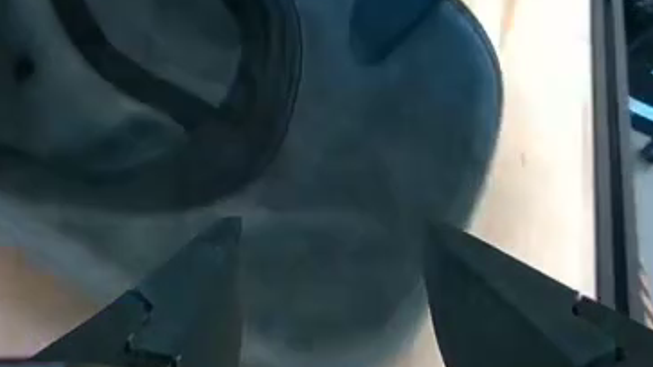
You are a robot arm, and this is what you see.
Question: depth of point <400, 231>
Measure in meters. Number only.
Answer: 0.21

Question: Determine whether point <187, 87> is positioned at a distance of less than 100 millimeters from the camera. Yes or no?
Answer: no

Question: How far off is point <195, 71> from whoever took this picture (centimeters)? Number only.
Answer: 21

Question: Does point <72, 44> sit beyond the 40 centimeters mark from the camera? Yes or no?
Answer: no

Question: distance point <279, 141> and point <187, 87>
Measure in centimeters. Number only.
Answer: 4

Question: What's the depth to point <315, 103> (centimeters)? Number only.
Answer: 22

